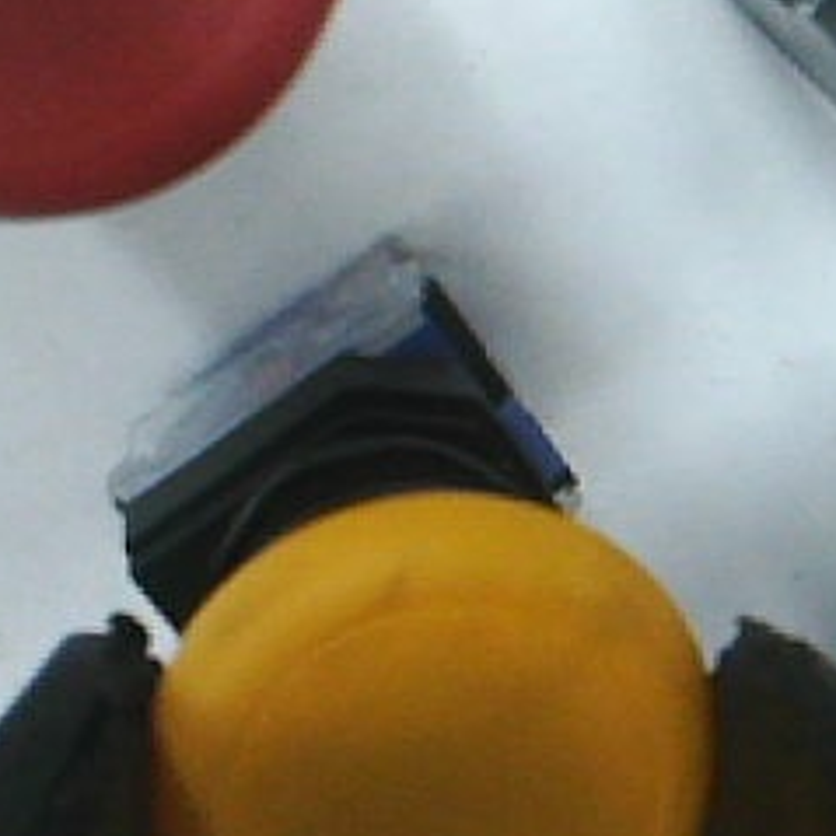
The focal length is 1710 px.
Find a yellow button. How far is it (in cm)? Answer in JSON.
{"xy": [435, 718], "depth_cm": 11.2}
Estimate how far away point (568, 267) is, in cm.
18.0
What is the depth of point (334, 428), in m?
0.145
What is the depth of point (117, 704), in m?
0.112
